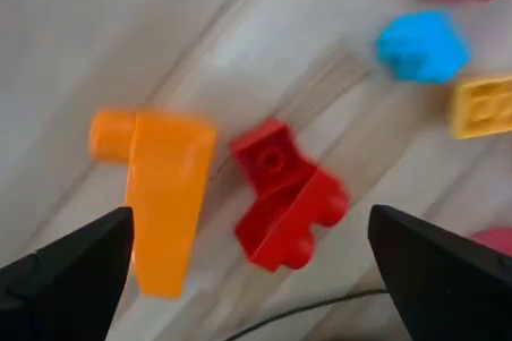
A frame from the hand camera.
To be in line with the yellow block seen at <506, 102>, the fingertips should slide 15.6 cm right.
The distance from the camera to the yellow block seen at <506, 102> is 21.1 cm.
